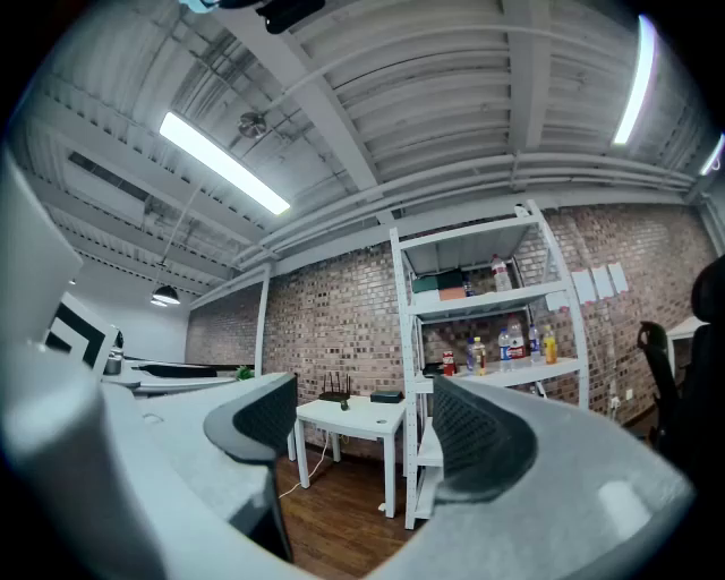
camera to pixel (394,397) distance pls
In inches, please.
49
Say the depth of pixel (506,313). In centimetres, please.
118
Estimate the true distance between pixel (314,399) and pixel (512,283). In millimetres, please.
2319
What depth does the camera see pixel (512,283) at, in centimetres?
124
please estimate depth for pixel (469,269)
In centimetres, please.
138
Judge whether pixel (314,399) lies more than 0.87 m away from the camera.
Yes.
